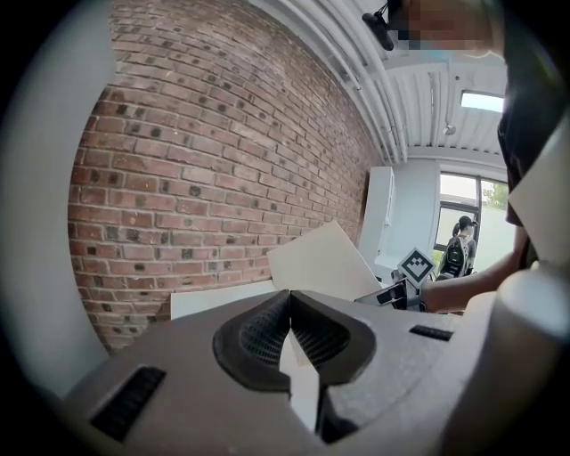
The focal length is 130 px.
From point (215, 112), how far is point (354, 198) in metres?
1.403

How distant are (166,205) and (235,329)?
0.506m

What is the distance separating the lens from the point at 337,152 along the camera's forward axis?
98.3cm

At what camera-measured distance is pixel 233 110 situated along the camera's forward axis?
436 millimetres

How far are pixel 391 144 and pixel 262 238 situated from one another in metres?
2.378

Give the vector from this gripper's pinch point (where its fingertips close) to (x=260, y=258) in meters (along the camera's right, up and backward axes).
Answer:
(-0.140, -0.115, -0.561)

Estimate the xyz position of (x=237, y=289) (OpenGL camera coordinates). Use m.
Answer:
(-0.229, -0.300, -0.575)

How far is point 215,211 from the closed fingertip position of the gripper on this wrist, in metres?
0.485

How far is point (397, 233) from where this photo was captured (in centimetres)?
203.4

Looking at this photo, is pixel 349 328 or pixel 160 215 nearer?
pixel 349 328

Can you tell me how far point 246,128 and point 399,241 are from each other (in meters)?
2.773

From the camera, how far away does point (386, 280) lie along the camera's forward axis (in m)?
1.215

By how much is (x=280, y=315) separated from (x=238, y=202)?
0.521m

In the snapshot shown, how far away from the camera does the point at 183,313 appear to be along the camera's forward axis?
1.125ft

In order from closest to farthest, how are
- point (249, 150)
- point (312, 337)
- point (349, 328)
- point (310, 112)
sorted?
1. point (349, 328)
2. point (312, 337)
3. point (249, 150)
4. point (310, 112)

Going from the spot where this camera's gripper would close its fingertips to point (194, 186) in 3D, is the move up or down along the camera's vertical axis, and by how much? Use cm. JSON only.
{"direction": "up", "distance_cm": 19.5}

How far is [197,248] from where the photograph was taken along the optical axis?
459 millimetres

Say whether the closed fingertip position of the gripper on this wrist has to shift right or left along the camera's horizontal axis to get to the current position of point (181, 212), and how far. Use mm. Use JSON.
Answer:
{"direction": "left", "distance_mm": 379}

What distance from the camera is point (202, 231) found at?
466 millimetres

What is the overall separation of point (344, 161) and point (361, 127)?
0.748 metres

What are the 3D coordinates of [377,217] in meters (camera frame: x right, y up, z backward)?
(1.066, 0.096, -1.404)

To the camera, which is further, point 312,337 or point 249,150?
point 249,150

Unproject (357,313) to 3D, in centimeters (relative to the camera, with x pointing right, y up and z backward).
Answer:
(4.1, -5.1, -6.5)

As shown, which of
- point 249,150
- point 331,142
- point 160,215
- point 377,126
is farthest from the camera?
point 377,126

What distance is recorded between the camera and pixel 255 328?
66 mm

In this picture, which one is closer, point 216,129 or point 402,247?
point 216,129

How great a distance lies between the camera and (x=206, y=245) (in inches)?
19.01
